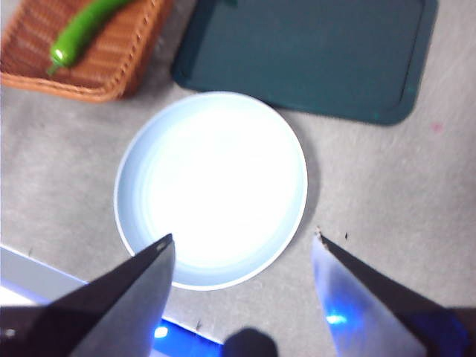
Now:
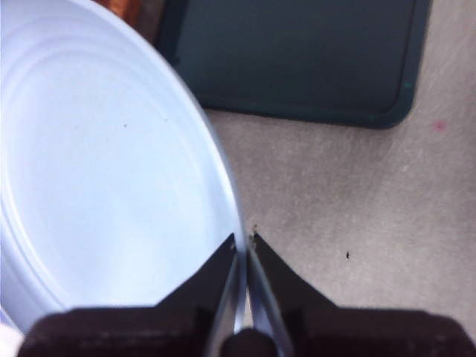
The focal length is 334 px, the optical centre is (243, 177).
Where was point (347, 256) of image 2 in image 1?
[346, 237]
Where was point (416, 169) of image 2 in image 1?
[413, 163]
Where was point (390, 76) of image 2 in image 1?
[395, 81]
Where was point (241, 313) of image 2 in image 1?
moved
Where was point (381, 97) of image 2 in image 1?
[386, 98]
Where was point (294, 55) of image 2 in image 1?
[311, 57]
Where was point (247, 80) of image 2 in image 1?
[266, 75]
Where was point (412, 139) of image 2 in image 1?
[411, 137]
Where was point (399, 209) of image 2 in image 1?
[397, 197]
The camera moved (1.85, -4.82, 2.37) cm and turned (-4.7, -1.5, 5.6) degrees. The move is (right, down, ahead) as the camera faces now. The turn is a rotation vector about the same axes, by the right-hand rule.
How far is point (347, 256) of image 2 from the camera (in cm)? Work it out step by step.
In image 1: (346, 237)
Lens distortion: small
With the camera's turn undone = (346, 237) rotated by (4.7, 1.5, -5.6) degrees = (359, 199)
Disparity in y = 199 - 256 = -57 px
Pixels from centre = 199 - 177 = 22 px
Depth = (focal length × move down - pixels from centre × move ahead) / disparity = (334 × (-4.82) - 22 × 2.37) / (-57) = (-1609.88 - 52.14) / (-57) = -1662.02 / (-57) = 29.2 cm
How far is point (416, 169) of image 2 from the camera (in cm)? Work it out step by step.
In image 1: (413, 163)
Lens distortion: small
With the camera's turn undone = (413, 163) rotated by (4.7, 1.5, -5.6) degrees = (422, 118)
Disparity in y = 118 - 169 = -51 px
Pixels from centre = 118 - 177 = -59 px
Depth = (focal length × move down - pixels from centre × move ahead) / disparity = (334 × (-4.82) - (-59) × 2.37) / (-51) = (-1609.88 - (-139.83)) / (-51) = -1470.05 / (-51) = 28.8 cm
